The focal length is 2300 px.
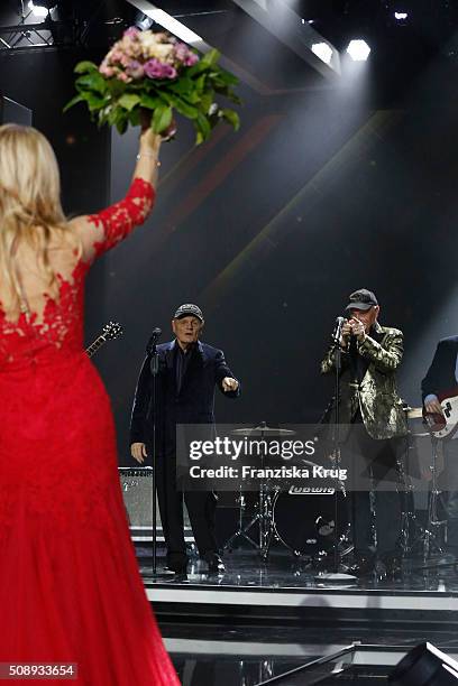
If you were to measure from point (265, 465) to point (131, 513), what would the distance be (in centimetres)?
335

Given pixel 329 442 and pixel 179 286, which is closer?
pixel 329 442

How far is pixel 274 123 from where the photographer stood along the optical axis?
815 inches

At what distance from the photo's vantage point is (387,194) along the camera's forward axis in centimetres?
2023

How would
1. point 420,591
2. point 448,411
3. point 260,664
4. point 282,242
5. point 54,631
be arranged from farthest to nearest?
point 282,242 → point 448,411 → point 420,591 → point 260,664 → point 54,631

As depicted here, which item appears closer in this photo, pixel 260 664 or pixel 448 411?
pixel 260 664

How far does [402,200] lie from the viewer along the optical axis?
20.2m

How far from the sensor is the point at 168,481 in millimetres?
14844

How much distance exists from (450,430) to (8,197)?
10.6 m

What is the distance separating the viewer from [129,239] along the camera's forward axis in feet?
68.4

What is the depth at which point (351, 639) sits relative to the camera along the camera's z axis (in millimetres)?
12289

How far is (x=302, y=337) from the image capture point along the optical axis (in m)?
20.4

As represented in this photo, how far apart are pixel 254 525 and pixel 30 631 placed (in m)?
12.6

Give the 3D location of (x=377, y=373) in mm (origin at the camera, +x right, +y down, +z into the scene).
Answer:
(924, 192, 14258)

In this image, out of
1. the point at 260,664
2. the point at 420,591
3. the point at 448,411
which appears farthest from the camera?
the point at 448,411

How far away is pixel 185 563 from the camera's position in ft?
48.5

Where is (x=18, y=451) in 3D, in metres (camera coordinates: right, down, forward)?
(-0.54, 0.28, 5.85)

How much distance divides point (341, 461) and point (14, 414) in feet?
29.7

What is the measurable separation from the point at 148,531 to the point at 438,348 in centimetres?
406

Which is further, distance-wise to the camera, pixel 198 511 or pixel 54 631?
pixel 198 511

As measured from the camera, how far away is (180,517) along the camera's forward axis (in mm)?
14922

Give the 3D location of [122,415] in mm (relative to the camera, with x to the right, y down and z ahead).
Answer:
(-952, 650, 20609)

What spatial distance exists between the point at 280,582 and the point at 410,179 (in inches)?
267
